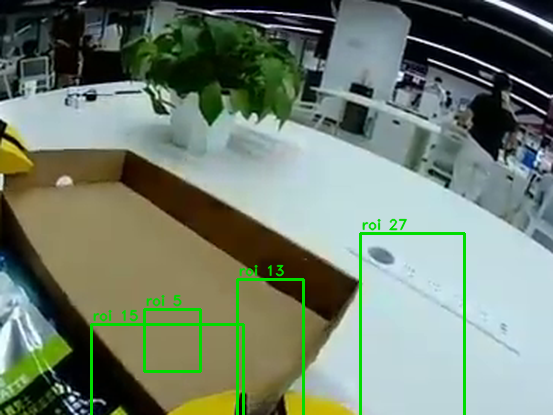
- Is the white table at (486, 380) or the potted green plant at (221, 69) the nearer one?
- The white table
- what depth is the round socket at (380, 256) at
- ~434 mm
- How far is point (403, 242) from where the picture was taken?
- ~485 mm
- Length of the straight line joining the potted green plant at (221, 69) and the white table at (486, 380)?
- ~619 mm
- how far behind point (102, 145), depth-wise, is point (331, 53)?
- ~4571 mm
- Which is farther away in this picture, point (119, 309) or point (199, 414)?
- Point (119, 309)
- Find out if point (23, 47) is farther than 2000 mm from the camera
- Yes
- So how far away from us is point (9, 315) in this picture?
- ~148 mm
